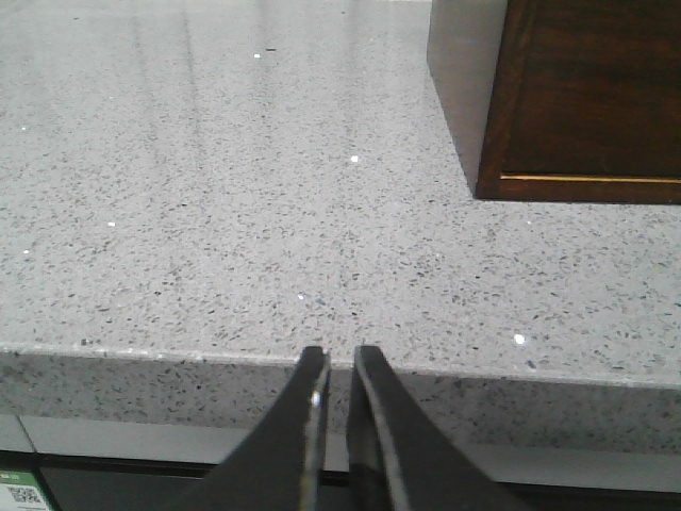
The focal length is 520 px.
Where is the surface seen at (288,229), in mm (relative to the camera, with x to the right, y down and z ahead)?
(-25, -2, 250)

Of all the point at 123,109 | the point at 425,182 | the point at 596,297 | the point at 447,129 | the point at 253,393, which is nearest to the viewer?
the point at 253,393

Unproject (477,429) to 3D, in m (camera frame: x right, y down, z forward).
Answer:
(0.048, 0.069, 0.186)

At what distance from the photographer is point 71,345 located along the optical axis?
189mm

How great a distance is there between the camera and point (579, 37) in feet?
0.736

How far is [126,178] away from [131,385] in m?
0.140

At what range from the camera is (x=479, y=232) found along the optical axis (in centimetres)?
24.9

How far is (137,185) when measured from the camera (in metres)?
0.286

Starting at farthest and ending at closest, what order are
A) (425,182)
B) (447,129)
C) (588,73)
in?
(447,129)
(425,182)
(588,73)

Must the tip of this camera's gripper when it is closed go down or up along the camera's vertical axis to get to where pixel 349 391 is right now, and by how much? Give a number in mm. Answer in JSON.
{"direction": "down", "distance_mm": 22}

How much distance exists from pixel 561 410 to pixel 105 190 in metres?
0.239

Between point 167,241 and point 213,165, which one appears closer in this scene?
point 167,241

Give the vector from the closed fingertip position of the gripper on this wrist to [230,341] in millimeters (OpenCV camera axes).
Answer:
(-40, 6, 75)

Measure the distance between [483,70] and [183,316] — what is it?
17.9cm

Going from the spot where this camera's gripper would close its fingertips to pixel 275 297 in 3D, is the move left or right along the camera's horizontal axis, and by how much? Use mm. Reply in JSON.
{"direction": "left", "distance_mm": 26}

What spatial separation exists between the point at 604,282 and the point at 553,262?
0.021 metres

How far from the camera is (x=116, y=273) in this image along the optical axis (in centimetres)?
22.3

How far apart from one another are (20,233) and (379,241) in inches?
6.60

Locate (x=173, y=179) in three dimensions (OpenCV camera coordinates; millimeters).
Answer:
(-93, -30, 292)

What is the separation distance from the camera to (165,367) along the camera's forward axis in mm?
186

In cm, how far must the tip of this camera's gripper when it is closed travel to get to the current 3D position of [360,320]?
8.4

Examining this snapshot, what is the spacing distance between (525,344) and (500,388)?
20 mm

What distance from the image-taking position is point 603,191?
0.866ft

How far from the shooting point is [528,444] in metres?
0.189

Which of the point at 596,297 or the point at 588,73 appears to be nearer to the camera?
the point at 596,297

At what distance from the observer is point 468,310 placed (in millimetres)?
204
